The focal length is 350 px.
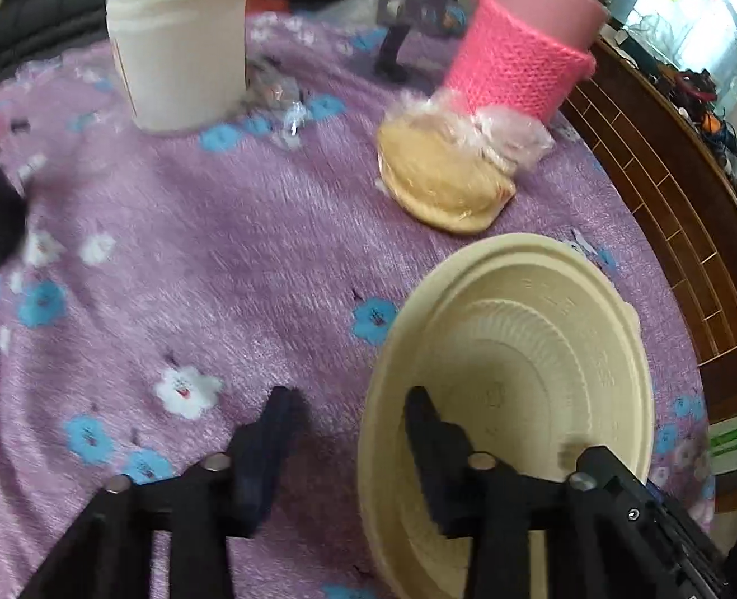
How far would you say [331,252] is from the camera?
5.82 inches

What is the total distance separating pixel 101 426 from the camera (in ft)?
0.30

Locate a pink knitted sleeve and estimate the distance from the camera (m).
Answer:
(524, 64), 0.144 m

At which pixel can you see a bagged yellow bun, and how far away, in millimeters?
[441,181], 160 millimeters

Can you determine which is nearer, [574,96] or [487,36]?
[487,36]

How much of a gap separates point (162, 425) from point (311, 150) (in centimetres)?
15.2

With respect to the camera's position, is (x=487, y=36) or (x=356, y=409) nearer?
(x=356, y=409)

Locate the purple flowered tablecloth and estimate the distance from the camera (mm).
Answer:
(217, 265), 133 mm

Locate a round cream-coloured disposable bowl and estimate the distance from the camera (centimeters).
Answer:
(513, 377), 13.7 centimeters

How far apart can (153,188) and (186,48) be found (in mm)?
75

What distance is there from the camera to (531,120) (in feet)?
0.50

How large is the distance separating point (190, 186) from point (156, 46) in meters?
0.08

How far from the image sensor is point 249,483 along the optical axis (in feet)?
0.23

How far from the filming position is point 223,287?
0.13 metres

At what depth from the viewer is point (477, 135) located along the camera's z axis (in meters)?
0.17

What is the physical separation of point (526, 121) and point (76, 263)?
0.24m

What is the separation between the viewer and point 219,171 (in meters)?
0.15

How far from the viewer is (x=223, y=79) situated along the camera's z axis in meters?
0.14

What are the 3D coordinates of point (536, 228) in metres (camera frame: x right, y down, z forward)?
(0.101, -0.042, 0.184)

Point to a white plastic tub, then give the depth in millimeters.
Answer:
(178,41), 110 millimeters

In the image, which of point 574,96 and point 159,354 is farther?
point 574,96

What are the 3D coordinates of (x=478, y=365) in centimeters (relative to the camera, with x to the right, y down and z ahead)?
(4.5, 2.7, 13.3)
